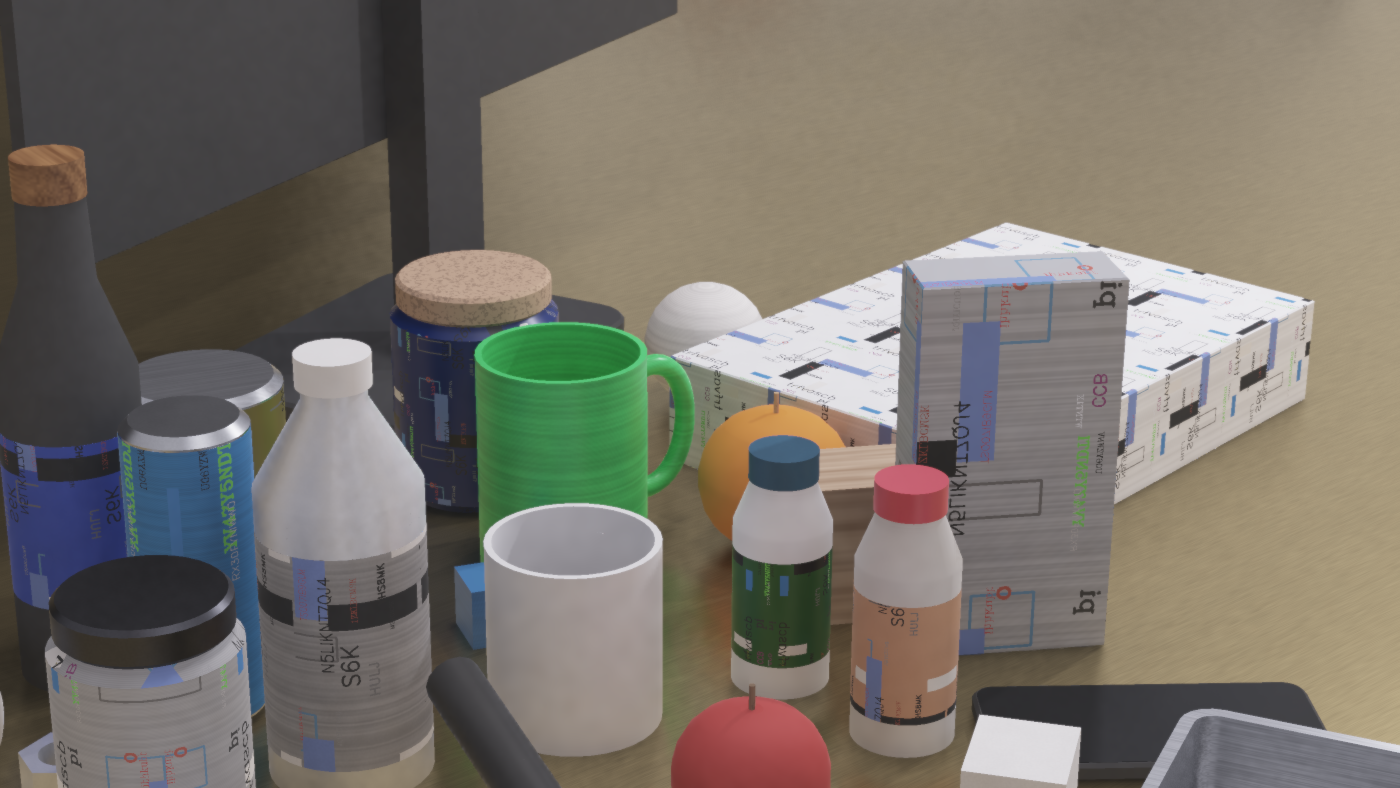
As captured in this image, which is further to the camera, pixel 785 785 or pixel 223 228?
pixel 223 228

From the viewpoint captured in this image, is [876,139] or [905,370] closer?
[905,370]

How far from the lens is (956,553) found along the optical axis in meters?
1.052

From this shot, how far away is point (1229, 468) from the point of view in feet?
4.427

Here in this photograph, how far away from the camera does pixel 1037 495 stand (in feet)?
3.705

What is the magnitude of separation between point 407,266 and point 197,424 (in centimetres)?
26.3

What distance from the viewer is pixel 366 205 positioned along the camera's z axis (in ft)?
5.762

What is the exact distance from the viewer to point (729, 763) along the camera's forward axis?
972 mm

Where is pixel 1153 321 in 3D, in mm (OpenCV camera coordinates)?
(241, -38, 1385)

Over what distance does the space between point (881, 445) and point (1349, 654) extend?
0.229 meters

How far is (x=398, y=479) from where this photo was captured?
3.284ft

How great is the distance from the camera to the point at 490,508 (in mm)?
1210

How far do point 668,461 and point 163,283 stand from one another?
477 millimetres

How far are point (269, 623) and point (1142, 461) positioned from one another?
0.495 meters

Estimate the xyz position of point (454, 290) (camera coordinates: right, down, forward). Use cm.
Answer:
(-11.9, -5.0, 126.0)

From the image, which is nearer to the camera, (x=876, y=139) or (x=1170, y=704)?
(x=1170, y=704)

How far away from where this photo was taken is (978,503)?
1.126 meters
